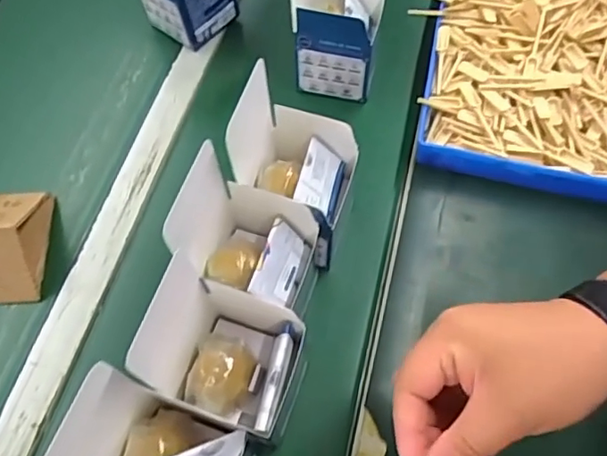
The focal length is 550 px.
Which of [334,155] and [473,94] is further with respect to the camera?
[473,94]

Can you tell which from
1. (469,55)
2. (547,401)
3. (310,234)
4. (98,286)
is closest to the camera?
(547,401)

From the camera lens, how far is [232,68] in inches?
27.82

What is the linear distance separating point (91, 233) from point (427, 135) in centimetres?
36.0

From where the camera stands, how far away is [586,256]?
0.519 m

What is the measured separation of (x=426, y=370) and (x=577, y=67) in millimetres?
423

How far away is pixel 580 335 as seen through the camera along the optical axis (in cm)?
29.1

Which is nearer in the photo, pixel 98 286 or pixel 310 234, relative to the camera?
pixel 310 234

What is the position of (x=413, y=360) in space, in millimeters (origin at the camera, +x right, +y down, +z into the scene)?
(61, 73, 308)

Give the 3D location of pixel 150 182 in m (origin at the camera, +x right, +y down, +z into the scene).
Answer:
(-0.161, -0.048, 0.581)

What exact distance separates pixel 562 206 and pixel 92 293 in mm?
465

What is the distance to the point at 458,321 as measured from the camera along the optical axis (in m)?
0.312

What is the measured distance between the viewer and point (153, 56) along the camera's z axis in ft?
2.152

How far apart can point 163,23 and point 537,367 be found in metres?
0.551

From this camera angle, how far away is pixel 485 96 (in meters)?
0.564

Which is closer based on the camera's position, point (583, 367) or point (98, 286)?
point (583, 367)

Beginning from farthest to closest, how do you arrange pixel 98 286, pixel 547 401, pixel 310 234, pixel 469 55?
pixel 469 55 → pixel 98 286 → pixel 310 234 → pixel 547 401

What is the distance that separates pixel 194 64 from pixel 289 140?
22.2 cm

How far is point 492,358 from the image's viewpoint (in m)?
0.296

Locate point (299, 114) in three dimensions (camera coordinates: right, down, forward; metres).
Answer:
(-0.003, -0.097, 0.469)

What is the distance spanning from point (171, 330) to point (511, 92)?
40.6cm

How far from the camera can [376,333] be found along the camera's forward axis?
50.6cm

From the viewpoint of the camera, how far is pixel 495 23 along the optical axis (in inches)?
23.46
